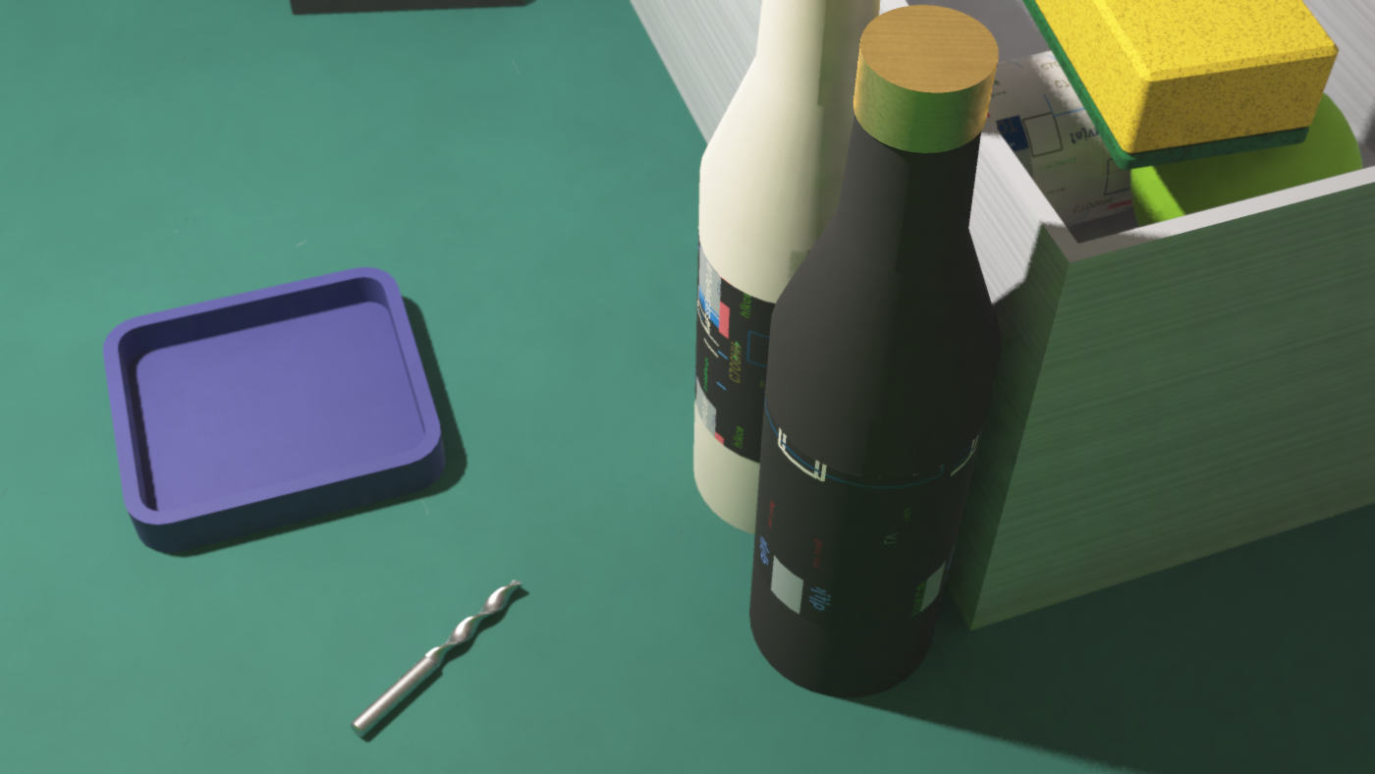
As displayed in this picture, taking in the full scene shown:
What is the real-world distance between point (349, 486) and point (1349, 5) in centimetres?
44.0

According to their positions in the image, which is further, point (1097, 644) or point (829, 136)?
point (1097, 644)

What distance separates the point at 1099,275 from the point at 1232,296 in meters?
0.05

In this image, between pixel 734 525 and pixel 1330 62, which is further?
pixel 734 525

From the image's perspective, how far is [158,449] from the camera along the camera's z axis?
573mm

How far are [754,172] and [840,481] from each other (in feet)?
0.28

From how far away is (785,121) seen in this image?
433 millimetres

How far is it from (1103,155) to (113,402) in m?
0.36

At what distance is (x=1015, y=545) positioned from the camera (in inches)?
19.74

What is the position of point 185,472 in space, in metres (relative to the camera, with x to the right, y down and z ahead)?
(-0.172, 0.029, 0.567)

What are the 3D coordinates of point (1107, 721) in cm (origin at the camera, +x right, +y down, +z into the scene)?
(13.0, 10.4, 51.3)

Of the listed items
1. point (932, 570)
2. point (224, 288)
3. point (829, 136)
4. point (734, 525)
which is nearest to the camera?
point (829, 136)

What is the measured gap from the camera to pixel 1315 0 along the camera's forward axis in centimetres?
68.8

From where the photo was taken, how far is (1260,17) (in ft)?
1.65

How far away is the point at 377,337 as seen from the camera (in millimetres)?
608

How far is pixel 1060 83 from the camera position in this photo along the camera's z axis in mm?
602

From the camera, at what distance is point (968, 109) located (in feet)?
1.17
